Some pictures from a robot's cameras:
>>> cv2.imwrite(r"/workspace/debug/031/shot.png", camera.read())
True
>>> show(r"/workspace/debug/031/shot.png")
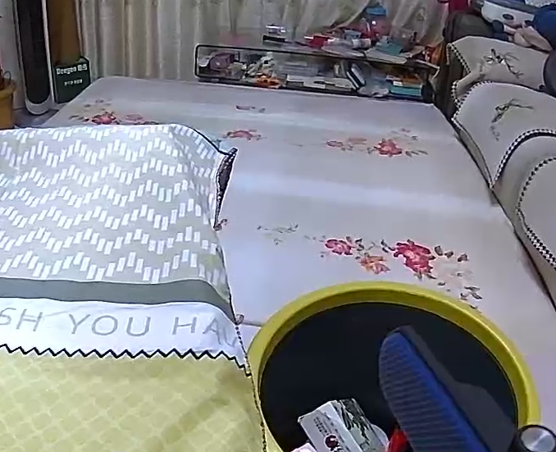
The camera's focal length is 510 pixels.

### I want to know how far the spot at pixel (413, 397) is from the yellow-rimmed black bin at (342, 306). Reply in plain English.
A straight line from the spot at pixel (413, 397) to the yellow-rimmed black bin at (342, 306) would be 33.9 cm long.

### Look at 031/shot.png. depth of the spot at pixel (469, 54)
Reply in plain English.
The spot at pixel (469, 54) is at a depth of 200.3 cm.

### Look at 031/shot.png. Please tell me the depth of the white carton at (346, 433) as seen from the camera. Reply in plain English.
The white carton at (346, 433) is at a depth of 36.3 cm.

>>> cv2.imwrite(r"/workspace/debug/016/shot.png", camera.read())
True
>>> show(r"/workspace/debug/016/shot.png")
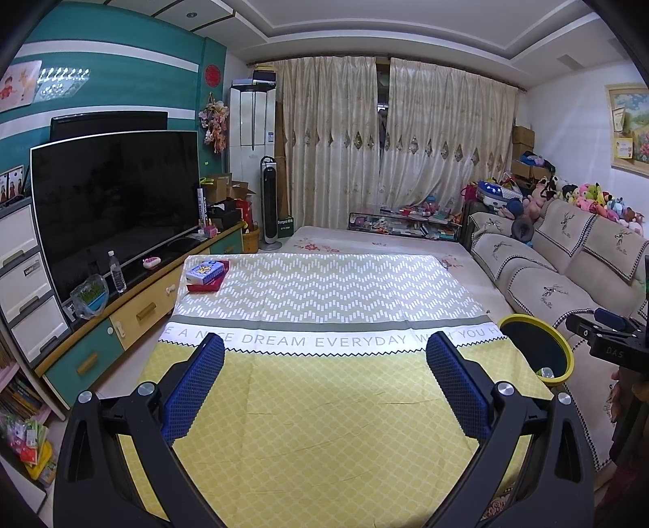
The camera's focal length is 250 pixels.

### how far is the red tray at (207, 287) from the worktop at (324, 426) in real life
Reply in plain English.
Taking depth into account, the worktop at (324, 426) and the red tray at (207, 287) are 35.1 cm apart.

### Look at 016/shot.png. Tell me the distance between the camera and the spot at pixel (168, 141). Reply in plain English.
The camera's distance to the spot at pixel (168, 141) comes out to 140.6 cm.

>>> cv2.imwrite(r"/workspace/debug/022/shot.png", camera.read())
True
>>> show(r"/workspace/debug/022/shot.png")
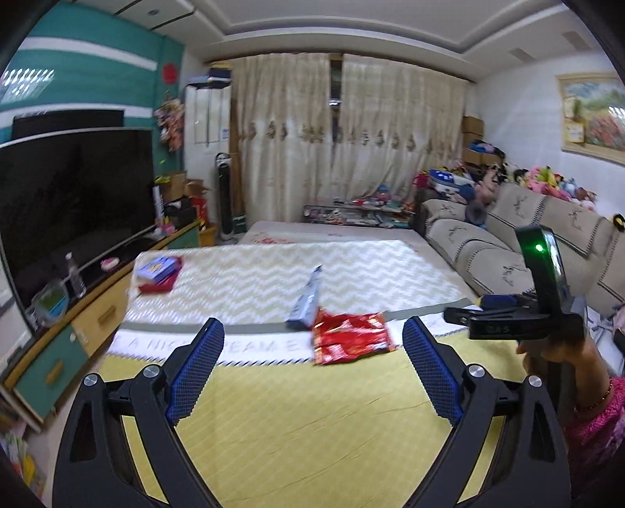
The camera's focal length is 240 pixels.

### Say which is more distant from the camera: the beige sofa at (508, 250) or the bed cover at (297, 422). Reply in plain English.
Comparing the beige sofa at (508, 250) with the bed cover at (297, 422), the object at greater depth is the beige sofa.

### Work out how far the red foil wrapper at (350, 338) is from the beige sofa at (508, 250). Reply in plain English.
Going straight from the red foil wrapper at (350, 338) to the beige sofa at (508, 250) covers 170.5 cm.

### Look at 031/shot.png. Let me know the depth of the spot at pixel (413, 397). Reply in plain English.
The spot at pixel (413, 397) sits 9.6 cm from the camera.

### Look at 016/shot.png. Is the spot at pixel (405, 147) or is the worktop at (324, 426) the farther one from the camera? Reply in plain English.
As for the spot at pixel (405, 147) and the worktop at (324, 426), the farther away is the spot at pixel (405, 147).

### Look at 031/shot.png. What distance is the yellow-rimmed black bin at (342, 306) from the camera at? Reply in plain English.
From where the picture was taken, the yellow-rimmed black bin at (342, 306) is about 43.3 cm away.

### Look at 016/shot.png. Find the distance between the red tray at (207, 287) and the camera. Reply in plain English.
The camera's distance to the red tray at (207, 287) comes out to 45.9 cm.

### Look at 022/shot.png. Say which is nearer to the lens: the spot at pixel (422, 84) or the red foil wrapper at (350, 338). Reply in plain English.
In the comparison between the spot at pixel (422, 84) and the red foil wrapper at (350, 338), the closer to the camera is the red foil wrapper at (350, 338).

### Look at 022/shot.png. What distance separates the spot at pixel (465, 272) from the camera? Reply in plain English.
The spot at pixel (465, 272) appears at a camera distance of 143.2 cm.

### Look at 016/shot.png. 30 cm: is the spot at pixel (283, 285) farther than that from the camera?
Yes.

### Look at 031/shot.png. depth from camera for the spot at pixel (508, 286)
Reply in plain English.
The spot at pixel (508, 286) sits 123.1 cm from the camera.

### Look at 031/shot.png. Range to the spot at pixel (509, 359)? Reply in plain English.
The spot at pixel (509, 359) lies at roughly 37.5 cm from the camera.

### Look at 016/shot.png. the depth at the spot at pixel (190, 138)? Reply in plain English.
The range from the camera to the spot at pixel (190, 138) is 162.0 cm.

